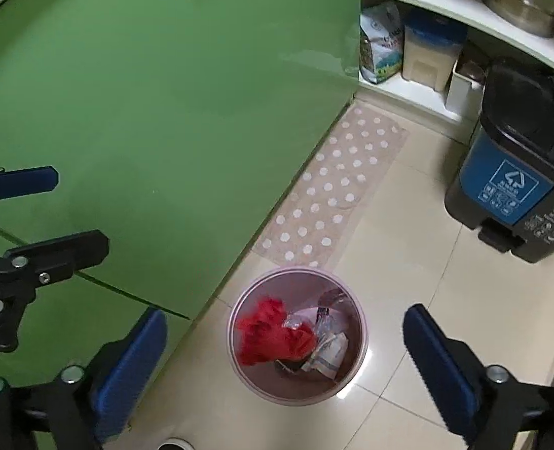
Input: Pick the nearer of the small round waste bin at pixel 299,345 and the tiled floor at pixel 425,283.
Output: small round waste bin
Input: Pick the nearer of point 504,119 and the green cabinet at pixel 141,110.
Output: green cabinet at pixel 141,110
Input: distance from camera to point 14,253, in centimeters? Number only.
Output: 9.3
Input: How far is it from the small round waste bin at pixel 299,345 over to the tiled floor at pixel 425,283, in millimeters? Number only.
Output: 364
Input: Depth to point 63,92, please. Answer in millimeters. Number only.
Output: 215
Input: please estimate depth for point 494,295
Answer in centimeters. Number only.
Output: 65.2
